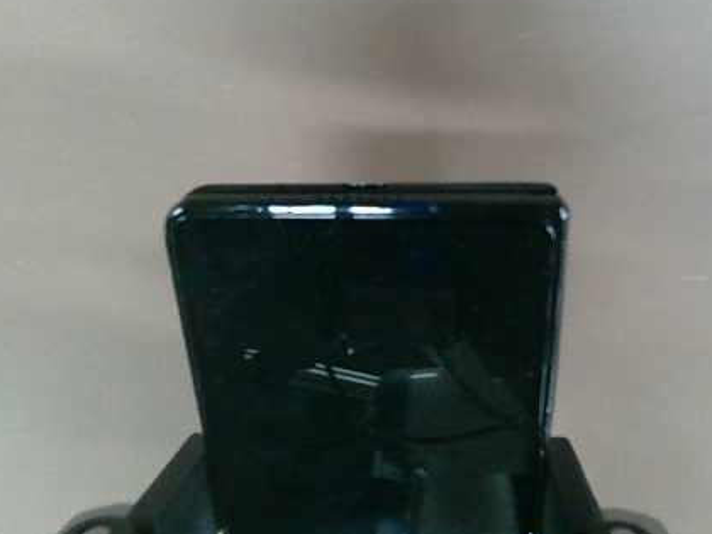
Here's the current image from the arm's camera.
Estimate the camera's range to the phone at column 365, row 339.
I'd say 127 millimeters.

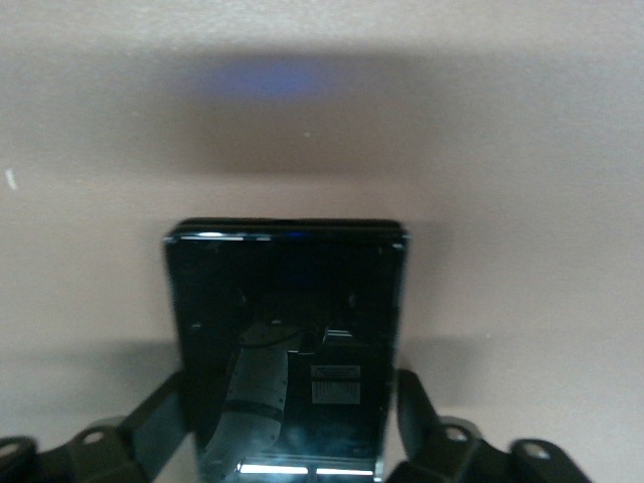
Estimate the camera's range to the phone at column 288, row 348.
I'd say 125 millimeters.

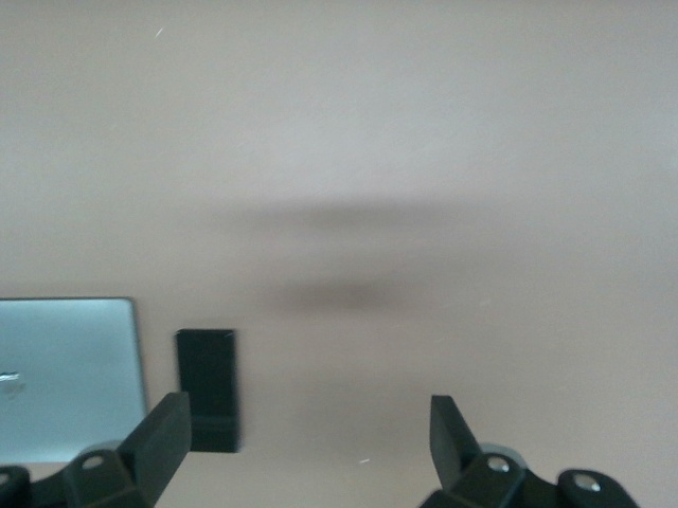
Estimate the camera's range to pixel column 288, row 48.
I'd say 431 millimeters.

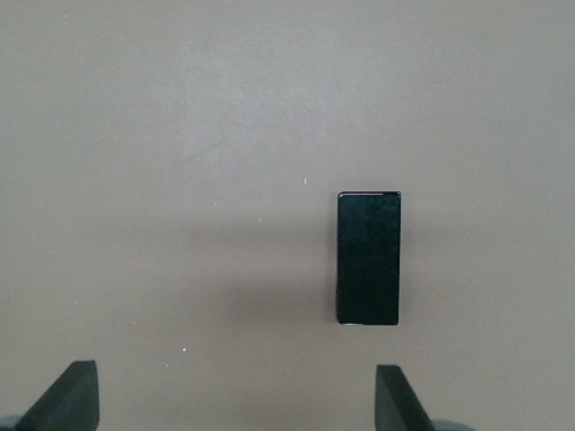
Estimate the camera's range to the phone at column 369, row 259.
I'd say 553 millimeters.

